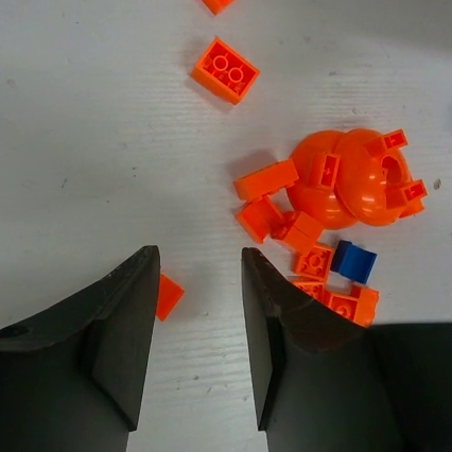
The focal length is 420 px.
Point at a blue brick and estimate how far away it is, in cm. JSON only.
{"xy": [352, 262], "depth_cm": 19.4}
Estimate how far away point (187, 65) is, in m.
0.182
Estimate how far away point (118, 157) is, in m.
0.176
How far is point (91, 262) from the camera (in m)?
0.174
